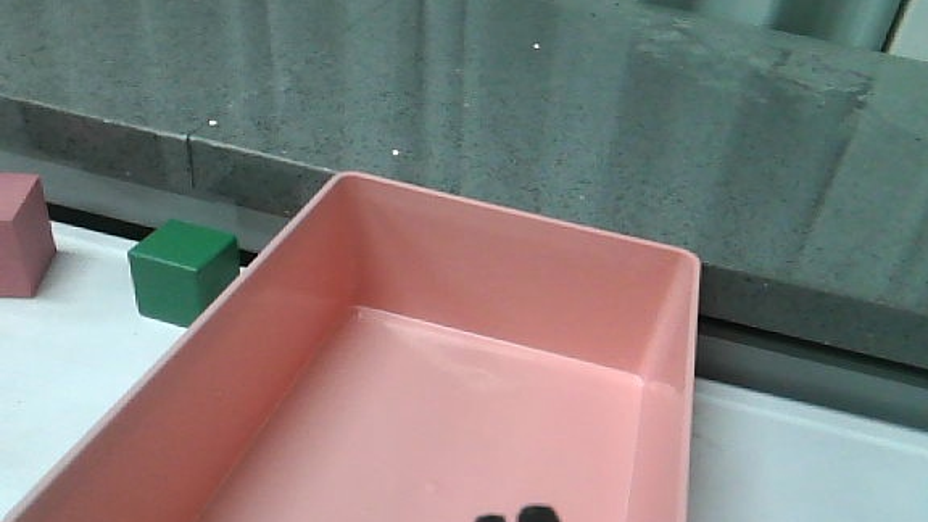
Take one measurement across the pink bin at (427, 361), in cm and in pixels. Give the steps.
True span ~ 24.8 cm
Edge pixels: (78, 445), (686, 477)
Span in the image = sqrt((686 - 78)**2 + (477 - 445)**2) = 609 px
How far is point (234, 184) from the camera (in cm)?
54.1
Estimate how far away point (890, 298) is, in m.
0.51
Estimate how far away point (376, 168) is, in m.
0.54
